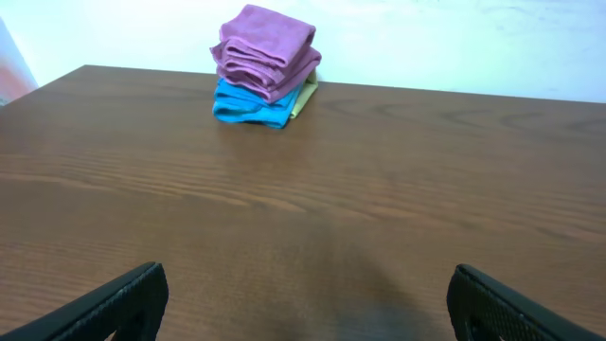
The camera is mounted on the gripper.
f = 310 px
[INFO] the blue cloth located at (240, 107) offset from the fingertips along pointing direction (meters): 0.376
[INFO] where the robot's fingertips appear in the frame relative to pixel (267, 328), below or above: above
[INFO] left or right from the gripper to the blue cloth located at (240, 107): left
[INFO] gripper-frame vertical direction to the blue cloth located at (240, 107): down
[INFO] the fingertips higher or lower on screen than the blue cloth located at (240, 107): lower
